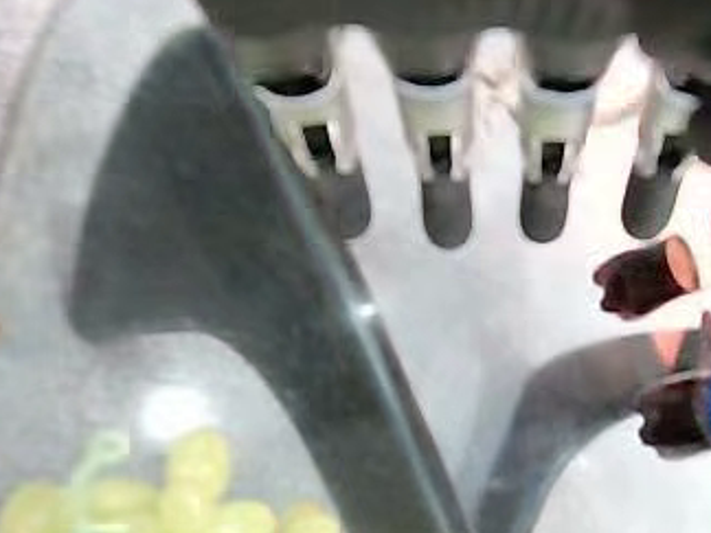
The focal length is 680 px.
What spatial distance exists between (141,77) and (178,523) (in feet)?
0.81

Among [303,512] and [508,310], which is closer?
[303,512]

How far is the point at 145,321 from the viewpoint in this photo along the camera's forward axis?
0.34 meters

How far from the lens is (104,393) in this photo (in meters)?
0.32

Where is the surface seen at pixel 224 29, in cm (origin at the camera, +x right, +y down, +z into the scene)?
(-1.9, -3.5, 12.0)

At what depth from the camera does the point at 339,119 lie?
0.16m

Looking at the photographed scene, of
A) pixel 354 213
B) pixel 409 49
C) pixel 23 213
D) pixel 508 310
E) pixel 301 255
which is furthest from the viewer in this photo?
pixel 508 310

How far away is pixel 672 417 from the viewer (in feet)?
1.62

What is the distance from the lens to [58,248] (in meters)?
0.34

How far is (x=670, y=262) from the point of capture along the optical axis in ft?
1.67

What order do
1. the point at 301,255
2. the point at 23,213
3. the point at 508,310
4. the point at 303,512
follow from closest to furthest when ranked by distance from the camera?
1. the point at 303,512
2. the point at 23,213
3. the point at 301,255
4. the point at 508,310

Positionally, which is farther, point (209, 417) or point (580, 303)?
point (580, 303)

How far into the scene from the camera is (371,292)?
0.42m

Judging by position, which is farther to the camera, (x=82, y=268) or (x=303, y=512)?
(x=82, y=268)

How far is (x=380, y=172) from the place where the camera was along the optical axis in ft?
1.53

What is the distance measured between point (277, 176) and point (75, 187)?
10.6cm

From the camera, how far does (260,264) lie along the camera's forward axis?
390 mm

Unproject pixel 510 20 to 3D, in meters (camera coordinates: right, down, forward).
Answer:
(0.022, -0.034, 0.102)

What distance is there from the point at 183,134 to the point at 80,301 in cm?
11.0

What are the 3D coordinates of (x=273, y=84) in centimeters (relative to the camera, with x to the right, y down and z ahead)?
(-1.4, -3.3, 14.1)

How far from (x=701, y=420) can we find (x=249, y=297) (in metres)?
0.34

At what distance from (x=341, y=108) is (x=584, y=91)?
54 millimetres

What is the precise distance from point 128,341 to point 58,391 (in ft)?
0.12
